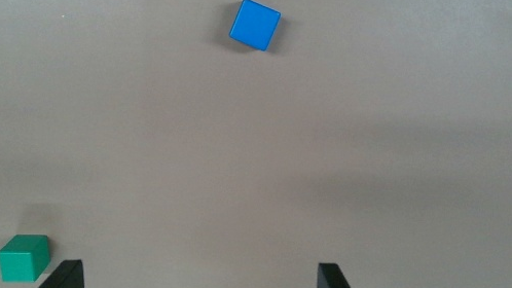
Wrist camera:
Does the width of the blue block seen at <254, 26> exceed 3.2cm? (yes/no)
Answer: Yes.
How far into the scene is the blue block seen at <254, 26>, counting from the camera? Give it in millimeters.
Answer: Approximately 486mm.
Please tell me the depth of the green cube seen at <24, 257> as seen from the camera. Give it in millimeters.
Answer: Approximately 565mm.
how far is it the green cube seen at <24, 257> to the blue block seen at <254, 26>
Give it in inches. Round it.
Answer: Approximately 18in.
